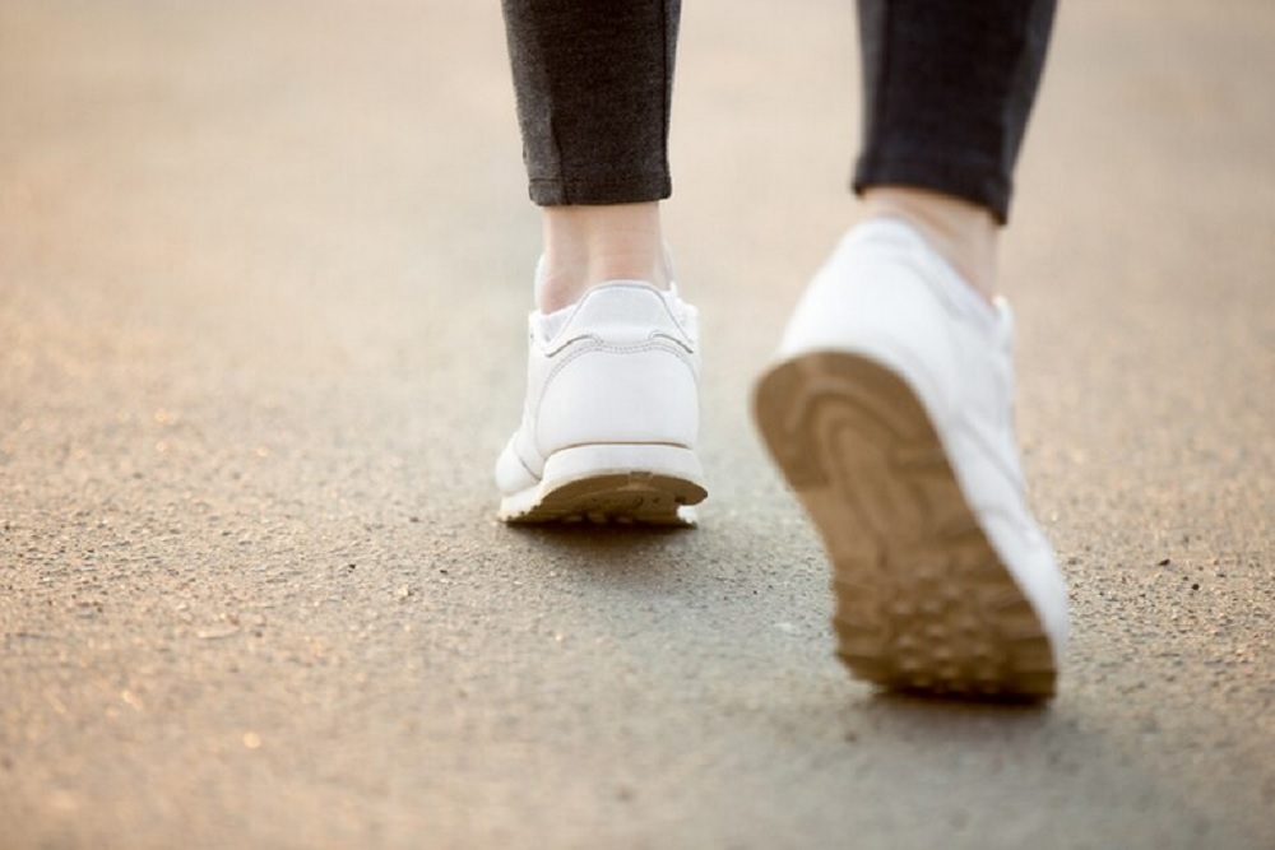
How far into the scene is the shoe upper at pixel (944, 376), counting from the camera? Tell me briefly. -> That's 112.7 cm.
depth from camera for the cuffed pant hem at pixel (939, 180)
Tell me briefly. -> Around 114.6 cm.
